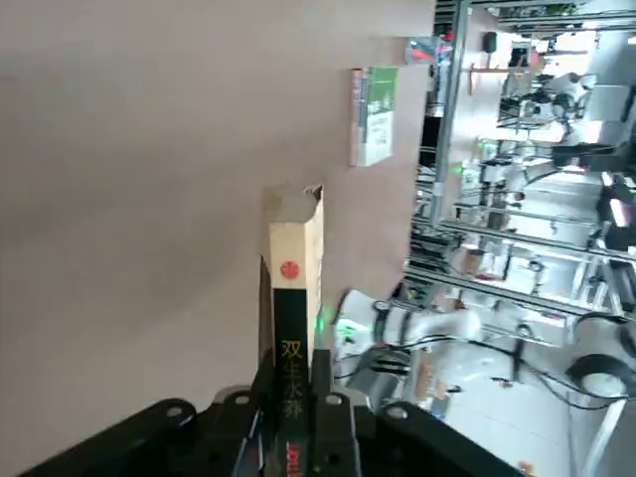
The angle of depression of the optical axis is 26°.
